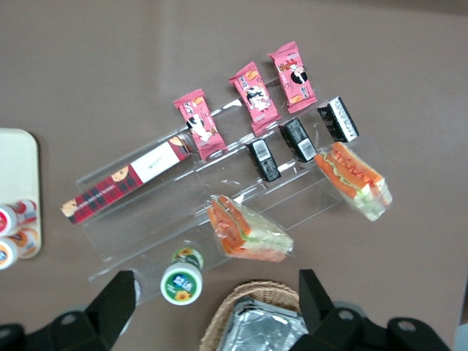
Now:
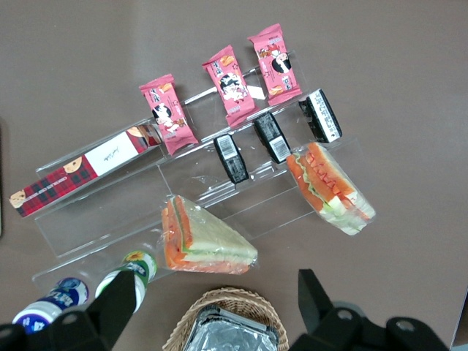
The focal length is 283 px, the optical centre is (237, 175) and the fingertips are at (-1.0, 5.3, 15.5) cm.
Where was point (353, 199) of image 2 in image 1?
[380, 186]
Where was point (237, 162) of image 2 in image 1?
[270, 163]
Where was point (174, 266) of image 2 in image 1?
[233, 253]
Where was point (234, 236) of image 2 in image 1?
[274, 227]
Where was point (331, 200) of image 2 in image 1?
[363, 187]
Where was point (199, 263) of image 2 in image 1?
[251, 250]
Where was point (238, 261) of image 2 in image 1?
[279, 249]
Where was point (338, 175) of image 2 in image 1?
[366, 167]
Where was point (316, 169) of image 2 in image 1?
[344, 164]
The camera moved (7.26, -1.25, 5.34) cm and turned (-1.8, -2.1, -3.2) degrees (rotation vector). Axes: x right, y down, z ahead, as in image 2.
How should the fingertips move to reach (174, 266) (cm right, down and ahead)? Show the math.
In image 1: (233, 253)
Lens distortion: small
With the camera's turn undone = (233, 253) rotated by (1.8, 2.1, 3.2) degrees = (239, 243)
Shift in x = 239 - 174 = 65 px
Pixels from centre = 239 - 237 = 2 px
Depth = (focal length * move right - pixels from centre * move ahead) / shift = (283 * 7.26 - 2 * 5.34) / 65 = (2054.58 - 10.68) / 65 = 2043.9 / 65 = 31.4 cm
Right of the camera = (x - centre x) * depth / focal length = (174 - 237) * 31.4 / 283 = -7.0 cm
Down from the camera = (y - centre y) * depth / focal length = (266 - 175) * 31.4 / 283 = 10.1 cm
From the fingertips = (right, down, depth) - fingertips = (-7.0, 10.1, 31.4) - (-1.0, 5.3, 15.5) = (-6.0, 4.8, 15.9) cm
If I closed now, would that point be between the fingertips? no
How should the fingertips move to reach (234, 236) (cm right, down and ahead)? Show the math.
In image 1: (274, 227)
Lens distortion: small
With the camera's turn undone = (274, 227) rotated by (1.8, 2.1, 3.2) degrees = (282, 220)
Shift in x = 282 - 234 = 48 px
Pixels from centre = 282 - 237 = 45 px
Depth = (focal length * move right - pixels from centre * move ahead) / shift = (283 * 7.26 - 45 * 5.34) / 48 = (2054.58 - 240.3) / 48 = 1814.28 / 48 = 37.8 cm
Right of the camera = (x - centre x) * depth / focal length = (234 - 237) * 37.8 / 283 = -0.4 cm
Down from the camera = (y - centre y) * depth / focal length = (236 - 175) * 37.8 / 283 = 8.1 cm
From the fingertips = (right, down, depth) - fingertips = (-0.4, 8.1, 37.8) - (-1.0, 5.3, 15.5) = (0.6, 2.8, 22.3) cm
If I closed now, would that point be between the fingertips? no
